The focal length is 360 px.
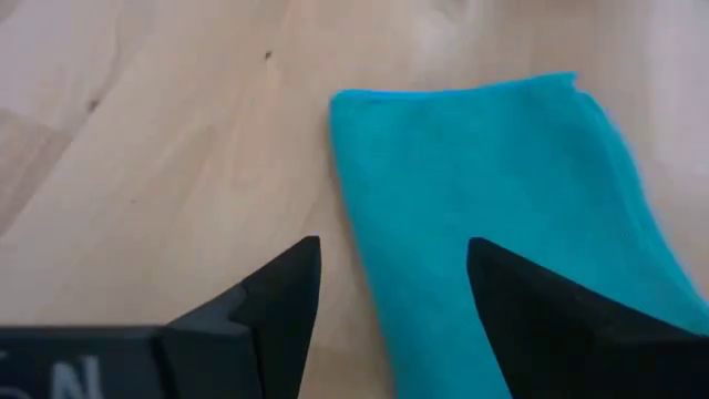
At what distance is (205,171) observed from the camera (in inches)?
5.85

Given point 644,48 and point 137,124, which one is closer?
point 137,124

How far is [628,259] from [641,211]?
0.03 metres

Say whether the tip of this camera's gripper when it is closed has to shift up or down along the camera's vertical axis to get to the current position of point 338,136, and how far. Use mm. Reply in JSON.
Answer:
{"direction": "up", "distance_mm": 48}

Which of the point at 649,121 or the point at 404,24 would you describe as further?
the point at 649,121

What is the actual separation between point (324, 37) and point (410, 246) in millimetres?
116

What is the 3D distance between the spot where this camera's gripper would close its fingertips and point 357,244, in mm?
49

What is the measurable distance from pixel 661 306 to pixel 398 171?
0.440 feet

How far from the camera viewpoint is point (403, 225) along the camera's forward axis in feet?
0.53

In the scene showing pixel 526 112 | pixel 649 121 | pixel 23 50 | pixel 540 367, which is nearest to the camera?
pixel 540 367

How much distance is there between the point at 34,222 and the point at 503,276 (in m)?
0.15

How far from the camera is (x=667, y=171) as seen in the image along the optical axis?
236mm

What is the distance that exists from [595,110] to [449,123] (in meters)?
0.08

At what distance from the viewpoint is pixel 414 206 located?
0.16m

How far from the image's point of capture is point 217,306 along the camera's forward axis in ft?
0.22

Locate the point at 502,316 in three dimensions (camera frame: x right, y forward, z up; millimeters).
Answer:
(33, 81, -26)

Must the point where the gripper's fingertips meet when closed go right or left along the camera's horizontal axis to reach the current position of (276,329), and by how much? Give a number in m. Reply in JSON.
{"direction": "left", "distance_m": 0.027}

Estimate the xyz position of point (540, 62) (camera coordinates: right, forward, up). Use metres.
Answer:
(0.120, 0.233, 0.089)

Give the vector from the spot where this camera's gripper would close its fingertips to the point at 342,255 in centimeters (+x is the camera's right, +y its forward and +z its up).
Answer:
(-1.6, 4.5, -0.5)

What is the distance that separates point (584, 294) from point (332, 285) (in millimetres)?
95

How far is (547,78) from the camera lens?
196mm

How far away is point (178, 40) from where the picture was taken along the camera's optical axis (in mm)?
164

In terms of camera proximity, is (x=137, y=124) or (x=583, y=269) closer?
(x=137, y=124)

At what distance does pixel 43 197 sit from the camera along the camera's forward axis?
0.13m

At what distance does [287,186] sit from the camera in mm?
157

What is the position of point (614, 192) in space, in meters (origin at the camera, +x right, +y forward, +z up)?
(0.130, 0.181, 0.004)

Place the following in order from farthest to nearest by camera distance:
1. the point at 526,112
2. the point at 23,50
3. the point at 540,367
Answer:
the point at 526,112
the point at 23,50
the point at 540,367
